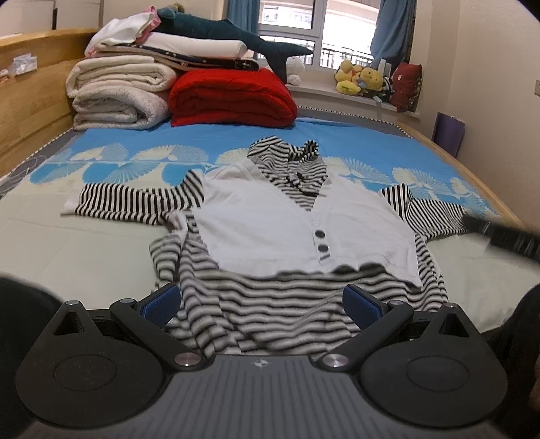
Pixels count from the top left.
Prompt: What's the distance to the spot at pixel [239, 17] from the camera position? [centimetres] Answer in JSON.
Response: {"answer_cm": 156.5}

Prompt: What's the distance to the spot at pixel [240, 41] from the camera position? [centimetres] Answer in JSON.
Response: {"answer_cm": 102.0}

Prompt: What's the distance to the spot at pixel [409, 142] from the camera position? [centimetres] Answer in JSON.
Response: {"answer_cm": 120.2}

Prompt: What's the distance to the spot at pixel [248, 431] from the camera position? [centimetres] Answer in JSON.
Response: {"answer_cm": 3.7}

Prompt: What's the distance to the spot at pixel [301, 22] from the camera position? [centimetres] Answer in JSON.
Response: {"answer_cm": 184.5}

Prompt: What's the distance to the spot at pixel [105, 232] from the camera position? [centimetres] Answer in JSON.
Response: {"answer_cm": 44.9}

